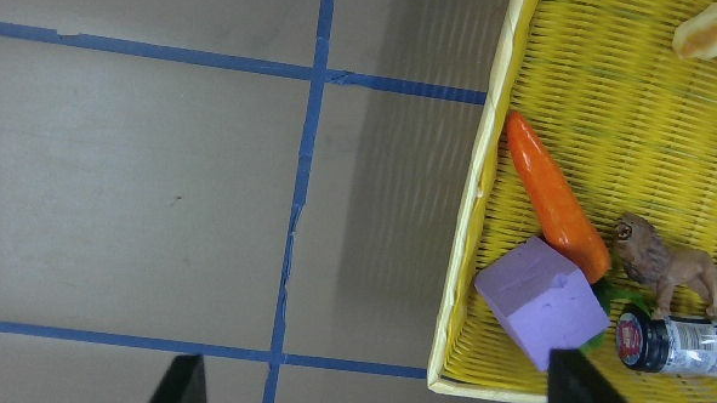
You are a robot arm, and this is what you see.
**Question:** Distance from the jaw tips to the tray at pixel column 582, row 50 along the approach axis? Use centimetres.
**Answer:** around 26.5 centimetres

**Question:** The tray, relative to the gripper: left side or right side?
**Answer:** right

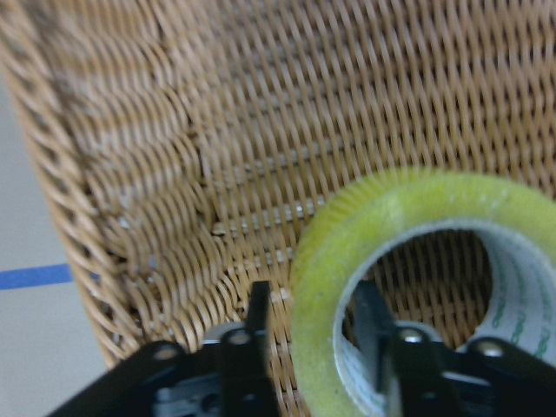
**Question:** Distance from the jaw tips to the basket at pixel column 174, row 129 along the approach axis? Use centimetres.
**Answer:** around 3.8 centimetres

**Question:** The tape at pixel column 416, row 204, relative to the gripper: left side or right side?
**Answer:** right

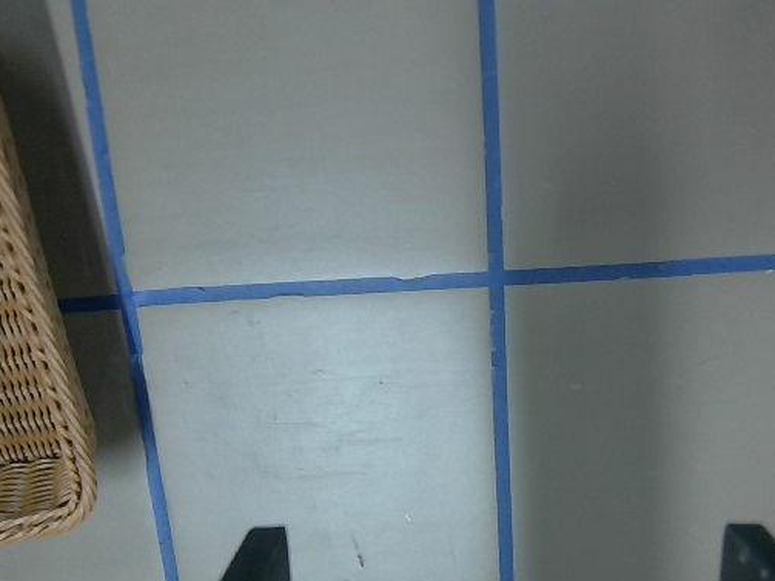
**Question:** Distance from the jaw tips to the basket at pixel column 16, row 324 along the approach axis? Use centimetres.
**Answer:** around 29.3 centimetres

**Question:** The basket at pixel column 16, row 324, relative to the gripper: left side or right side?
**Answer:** left

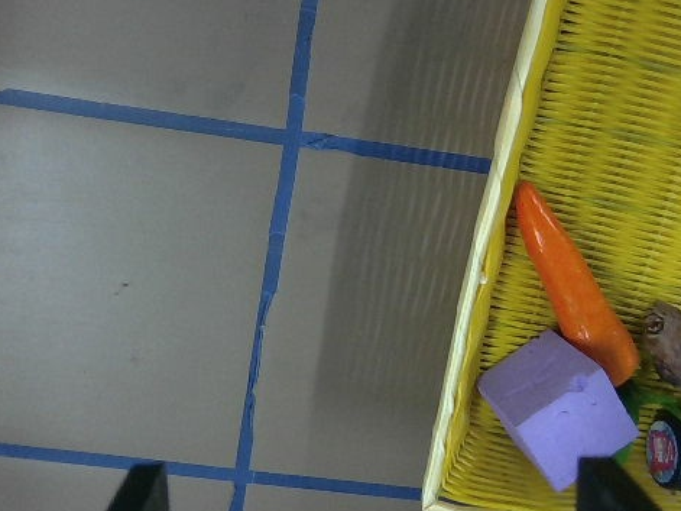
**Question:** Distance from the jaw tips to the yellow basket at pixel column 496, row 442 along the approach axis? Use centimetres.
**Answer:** around 27.8 centimetres

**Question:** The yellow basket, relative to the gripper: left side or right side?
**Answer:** right

